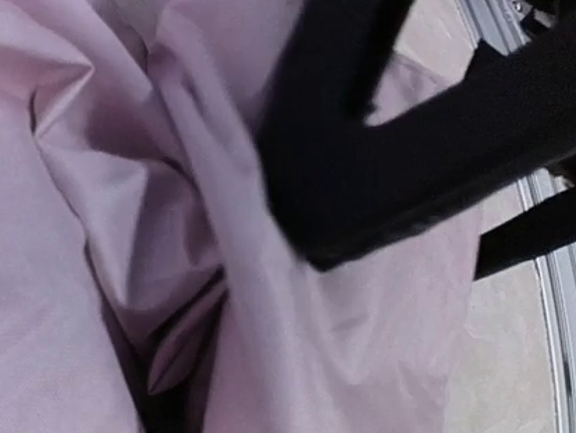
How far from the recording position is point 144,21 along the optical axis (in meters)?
0.135

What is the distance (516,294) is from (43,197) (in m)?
0.182

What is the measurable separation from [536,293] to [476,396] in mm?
68

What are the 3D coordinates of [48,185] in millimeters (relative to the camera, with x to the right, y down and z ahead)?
(-44, -6, 83)

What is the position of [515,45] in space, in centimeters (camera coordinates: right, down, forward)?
(15.0, -11.1, 28.7)

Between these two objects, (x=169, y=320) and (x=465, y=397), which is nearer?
(x=169, y=320)

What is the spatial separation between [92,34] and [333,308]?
7.5cm

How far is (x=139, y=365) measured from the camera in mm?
93

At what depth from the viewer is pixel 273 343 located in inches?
2.70

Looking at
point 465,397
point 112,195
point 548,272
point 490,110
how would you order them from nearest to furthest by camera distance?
point 490,110 → point 112,195 → point 465,397 → point 548,272

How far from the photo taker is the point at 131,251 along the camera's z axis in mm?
87

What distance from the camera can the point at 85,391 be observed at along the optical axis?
7.1cm

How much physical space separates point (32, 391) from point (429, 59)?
208 millimetres

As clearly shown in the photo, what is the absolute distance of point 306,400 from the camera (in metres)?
0.069

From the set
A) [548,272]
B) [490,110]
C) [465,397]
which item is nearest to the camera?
[490,110]

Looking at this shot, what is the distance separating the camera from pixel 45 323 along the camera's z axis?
0.231 ft

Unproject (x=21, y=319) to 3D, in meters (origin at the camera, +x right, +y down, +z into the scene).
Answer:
(-0.041, 0.016, 0.067)

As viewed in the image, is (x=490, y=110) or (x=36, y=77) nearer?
(x=490, y=110)

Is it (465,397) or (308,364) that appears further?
(465,397)

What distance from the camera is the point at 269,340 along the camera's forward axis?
69mm

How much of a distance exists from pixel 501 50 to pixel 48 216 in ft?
0.906

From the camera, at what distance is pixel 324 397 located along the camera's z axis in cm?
7.2

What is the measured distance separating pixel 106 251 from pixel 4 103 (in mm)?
37
